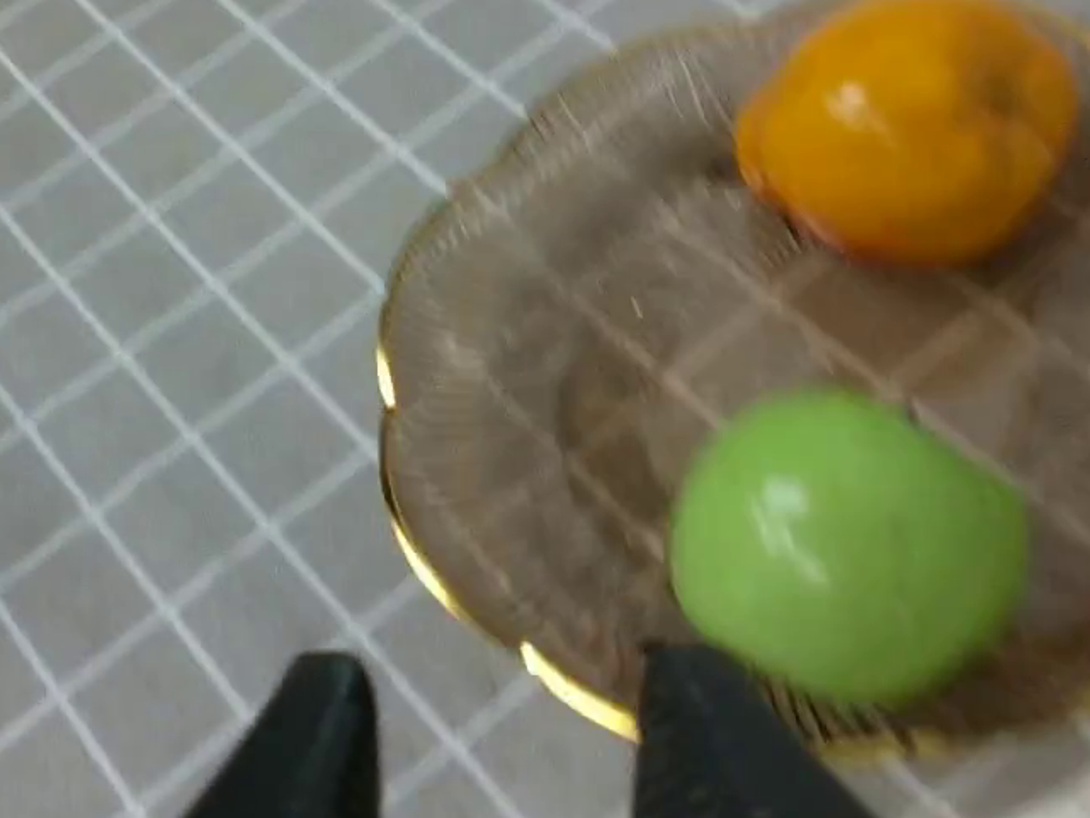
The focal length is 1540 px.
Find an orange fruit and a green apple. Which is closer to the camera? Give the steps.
Orange fruit: pixel (905, 133), depth: about 39.5 cm
Green apple: pixel (852, 536), depth: about 32.7 cm
Depths: 32.7 < 39.5
Answer: green apple
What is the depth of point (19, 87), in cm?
58.8
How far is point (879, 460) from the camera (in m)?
0.335
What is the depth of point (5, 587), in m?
0.474
